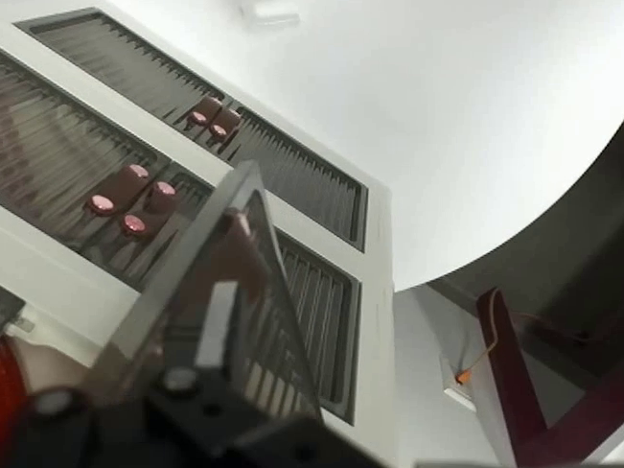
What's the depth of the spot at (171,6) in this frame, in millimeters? 853 mm
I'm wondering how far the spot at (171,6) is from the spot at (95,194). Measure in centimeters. 42.9 cm
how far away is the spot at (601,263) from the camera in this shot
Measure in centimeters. 178.4 cm
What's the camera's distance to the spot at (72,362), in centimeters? 36.2 cm
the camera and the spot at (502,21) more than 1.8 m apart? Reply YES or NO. NO
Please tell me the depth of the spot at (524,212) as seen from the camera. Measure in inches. 35.4 in
